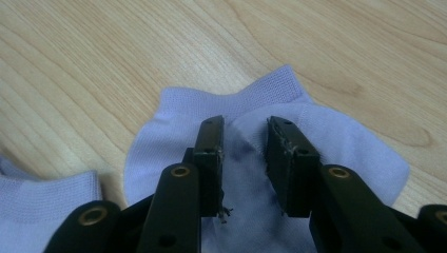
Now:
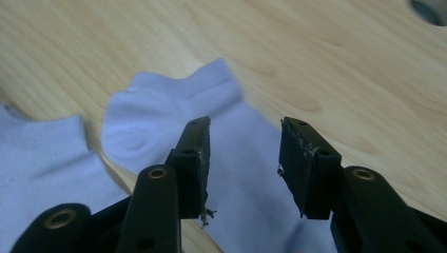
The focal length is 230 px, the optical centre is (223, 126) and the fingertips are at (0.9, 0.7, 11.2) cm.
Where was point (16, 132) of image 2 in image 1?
[9, 197]
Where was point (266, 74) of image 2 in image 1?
[347, 93]
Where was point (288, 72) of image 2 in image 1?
[379, 88]
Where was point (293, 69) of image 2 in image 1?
[386, 83]
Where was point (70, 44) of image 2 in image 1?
[78, 63]
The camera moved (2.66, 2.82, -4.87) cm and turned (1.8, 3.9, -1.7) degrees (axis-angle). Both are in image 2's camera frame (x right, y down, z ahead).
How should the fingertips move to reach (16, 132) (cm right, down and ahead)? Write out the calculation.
Same point in image 1: (9, 197)
Lens distortion: small
With the camera's turn undone = (9, 197) rotated by (-1.8, -3.9, 1.7) degrees = (-27, 203)
Shift in y = 203 − 132 = 71 px
Pixels from centre = 203 − 126 = 77 px
Depth = (focal length × move down − pixels from centre × move ahead) / shift = (230 × 2.82 − 77 × (-4.87)) / 71 = (648.6 − (-374.99)) / 71 = 1023.59 / 71 = 14.4 cm
Right of the camera = (x − centre x) × depth / focal length = (16 − 223) × 14.4 / 230 = -13.0 cm
Down from the camera = (y − centre y) × depth / focal length = (132 − 126) × 14.4 / 230 = 0.4 cm
From the fingertips = (right, down, depth) − fingertips = (-13.0, 0.4, 14.4) − (0.9, 0.7, 11.2) = (-13.9, -0.3, 3.2) cm
Between the fingers? no
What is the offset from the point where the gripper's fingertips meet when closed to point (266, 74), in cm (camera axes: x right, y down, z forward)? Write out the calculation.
Same point in image 1: (347, 93)
Lens distortion: small
With the camera's turn undone = (347, 93) rotated by (-1.8, -3.9, 1.7) degrees = (328, 105)
Shift in x = 328 − 266 = 62 px
Pixels from centre = 328 − 223 = 105 px
Depth = (focal length × move right − pixels from centre × move ahead) / shift = (230 × 2.66 − 105 × (-4.87)) / 62 = (611.8 − (-511.35)) / 62 = 1123.15 / 62 = 18.1 cm
Right of the camera = (x − centre x) × depth / focal length = (266 − 223) × 18.1 / 230 = 3.4 cm
Down from the camera = (y − centre y) × depth / focal length = (74 − 126) × 18.1 / 230 = -4.1 cm
From the fingertips = (right, down, depth) − fingertips = (3.4, -4.1, 18.1) − (0.9, 0.7, 11.2) = (2.5, -4.8, 6.9) cm
Between the fingers? no
